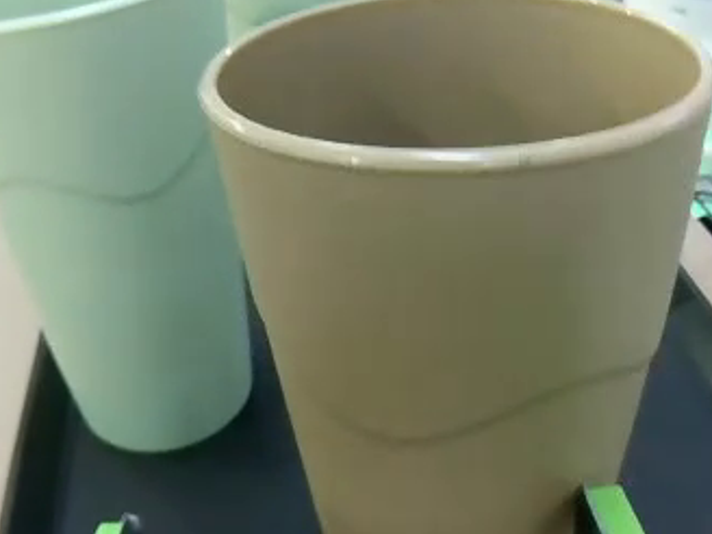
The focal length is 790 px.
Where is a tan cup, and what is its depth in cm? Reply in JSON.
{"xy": [461, 168], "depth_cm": 9.2}
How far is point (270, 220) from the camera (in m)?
0.110
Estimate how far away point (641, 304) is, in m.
0.113
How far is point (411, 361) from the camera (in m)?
0.112
